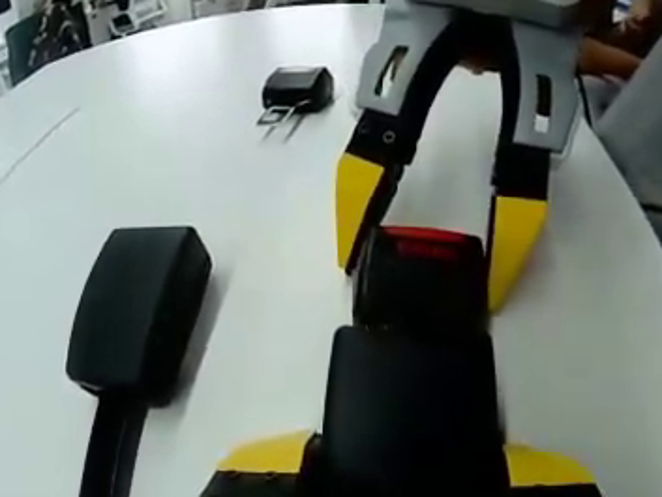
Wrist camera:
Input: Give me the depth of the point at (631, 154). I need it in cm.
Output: 22.8 centimetres.
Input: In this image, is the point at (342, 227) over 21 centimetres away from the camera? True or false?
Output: false
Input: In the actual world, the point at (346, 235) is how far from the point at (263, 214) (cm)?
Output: It comes to 6.3 centimetres.
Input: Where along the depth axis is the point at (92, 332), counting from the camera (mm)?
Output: 133 millimetres, roughly.
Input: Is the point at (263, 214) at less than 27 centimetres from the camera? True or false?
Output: true
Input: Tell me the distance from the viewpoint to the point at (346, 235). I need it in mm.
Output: It's 169 millimetres away.
